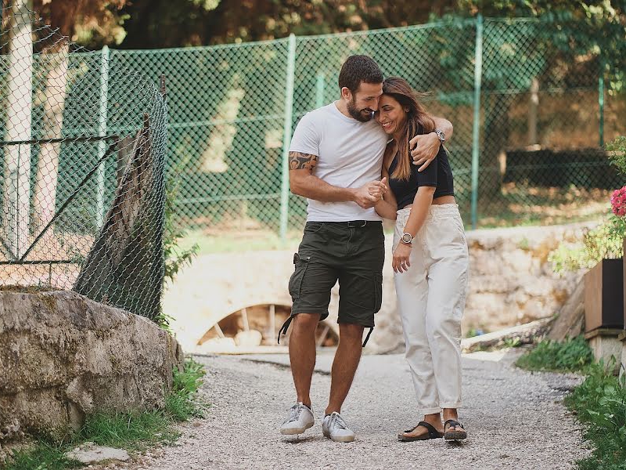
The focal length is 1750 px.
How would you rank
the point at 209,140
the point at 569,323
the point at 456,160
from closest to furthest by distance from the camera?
the point at 569,323 < the point at 209,140 < the point at 456,160

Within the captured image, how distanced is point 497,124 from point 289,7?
477 centimetres

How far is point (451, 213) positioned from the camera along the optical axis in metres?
7.99

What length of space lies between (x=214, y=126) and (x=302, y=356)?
12107mm

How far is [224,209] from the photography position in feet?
66.1

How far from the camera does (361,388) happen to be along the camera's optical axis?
1190cm

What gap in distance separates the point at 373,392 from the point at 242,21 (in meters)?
14.6

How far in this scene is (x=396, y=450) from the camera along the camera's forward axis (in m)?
7.51

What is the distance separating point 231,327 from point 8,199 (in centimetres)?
904

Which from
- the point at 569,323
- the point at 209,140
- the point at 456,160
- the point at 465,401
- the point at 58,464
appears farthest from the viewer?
the point at 456,160

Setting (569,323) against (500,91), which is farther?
(500,91)

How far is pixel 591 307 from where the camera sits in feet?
40.6

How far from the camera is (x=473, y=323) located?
18118 mm

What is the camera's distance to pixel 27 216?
1052 cm

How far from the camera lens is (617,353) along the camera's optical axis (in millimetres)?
11463

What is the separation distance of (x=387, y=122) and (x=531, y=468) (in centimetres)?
196

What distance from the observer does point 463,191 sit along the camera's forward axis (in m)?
20.8

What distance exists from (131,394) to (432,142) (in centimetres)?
187

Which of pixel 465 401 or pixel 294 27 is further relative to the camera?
pixel 294 27

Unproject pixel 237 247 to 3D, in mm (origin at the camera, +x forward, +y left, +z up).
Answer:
(20371, 878, -141)

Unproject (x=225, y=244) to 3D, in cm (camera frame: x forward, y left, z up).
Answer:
(2062, 103, -12)

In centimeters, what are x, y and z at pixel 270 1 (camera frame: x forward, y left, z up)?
(2551, 62, 340)

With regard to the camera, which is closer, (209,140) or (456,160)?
(209,140)
